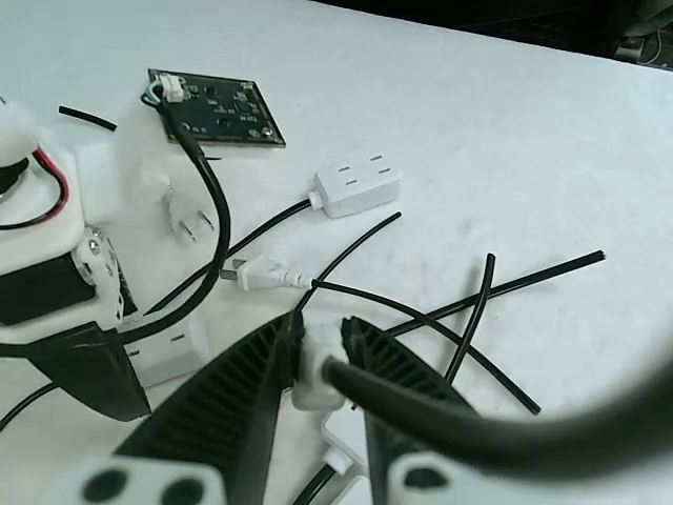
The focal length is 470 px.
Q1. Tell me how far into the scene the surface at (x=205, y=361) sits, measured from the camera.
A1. 241 mm

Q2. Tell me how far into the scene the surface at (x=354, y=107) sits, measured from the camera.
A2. 358 mm

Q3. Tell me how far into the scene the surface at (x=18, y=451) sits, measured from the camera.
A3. 219 mm

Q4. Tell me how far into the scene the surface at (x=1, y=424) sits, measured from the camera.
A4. 224 mm

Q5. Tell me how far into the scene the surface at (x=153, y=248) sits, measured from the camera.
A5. 285 mm

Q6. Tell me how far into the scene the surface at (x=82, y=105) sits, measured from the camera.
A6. 367 mm

